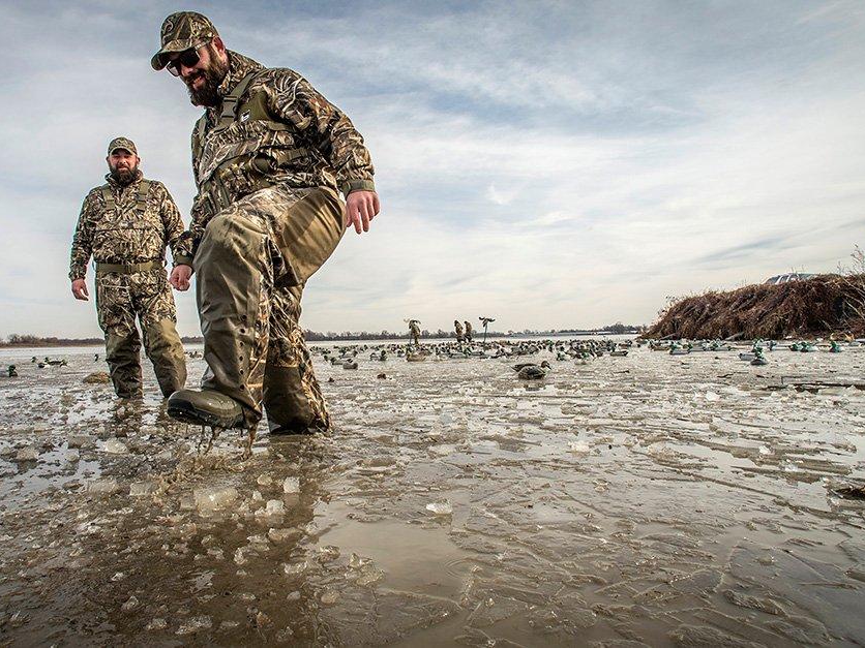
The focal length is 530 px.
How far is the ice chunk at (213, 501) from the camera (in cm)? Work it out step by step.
Opposite edges: (193, 502), (239, 495)
Actual span ~ 18.4 cm
Span in the image = sqrt((239 - 193)**2 + (502 - 495)**2) = 47 px
Distance from the camera = focal length * actual span / span in the image = 530 * 18.4 / 47 = 207.5 cm
